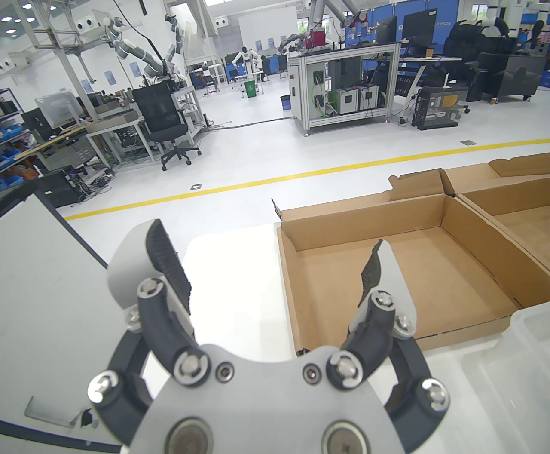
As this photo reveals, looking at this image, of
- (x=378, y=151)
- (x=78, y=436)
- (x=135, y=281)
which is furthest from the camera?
(x=378, y=151)

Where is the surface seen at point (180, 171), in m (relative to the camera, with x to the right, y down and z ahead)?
(-1.172, -0.777, 2.719)

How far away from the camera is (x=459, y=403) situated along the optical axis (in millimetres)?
193

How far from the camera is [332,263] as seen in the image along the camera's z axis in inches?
14.51

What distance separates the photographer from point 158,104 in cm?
264.2

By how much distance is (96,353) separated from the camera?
0.420 meters

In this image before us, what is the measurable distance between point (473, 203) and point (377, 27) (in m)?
3.683

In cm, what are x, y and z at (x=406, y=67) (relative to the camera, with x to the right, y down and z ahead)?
(179.1, -209.3, 247.7)

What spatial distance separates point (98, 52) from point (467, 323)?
5.313 m

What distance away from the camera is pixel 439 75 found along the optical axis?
239.0 centimetres

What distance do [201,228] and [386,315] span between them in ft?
5.740

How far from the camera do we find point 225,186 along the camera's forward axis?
2.175 metres

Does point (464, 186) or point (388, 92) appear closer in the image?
point (464, 186)

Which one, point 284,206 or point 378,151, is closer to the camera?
point 284,206

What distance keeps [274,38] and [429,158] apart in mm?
5435

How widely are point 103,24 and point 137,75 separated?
2.945 feet

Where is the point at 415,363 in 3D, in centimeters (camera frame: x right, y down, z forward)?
(5.2, 4.7, 6.8)

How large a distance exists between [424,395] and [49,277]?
564 mm

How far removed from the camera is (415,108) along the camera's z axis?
2478mm

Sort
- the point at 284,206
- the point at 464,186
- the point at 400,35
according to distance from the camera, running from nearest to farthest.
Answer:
the point at 464,186, the point at 284,206, the point at 400,35

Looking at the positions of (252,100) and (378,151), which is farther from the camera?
(252,100)

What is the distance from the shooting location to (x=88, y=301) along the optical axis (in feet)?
1.461

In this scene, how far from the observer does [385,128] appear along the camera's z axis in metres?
2.593
